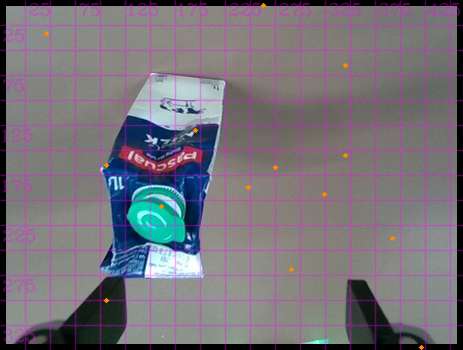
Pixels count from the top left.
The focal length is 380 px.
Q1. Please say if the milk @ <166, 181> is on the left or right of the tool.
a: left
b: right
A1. a

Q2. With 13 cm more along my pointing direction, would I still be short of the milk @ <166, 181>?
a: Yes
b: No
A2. b

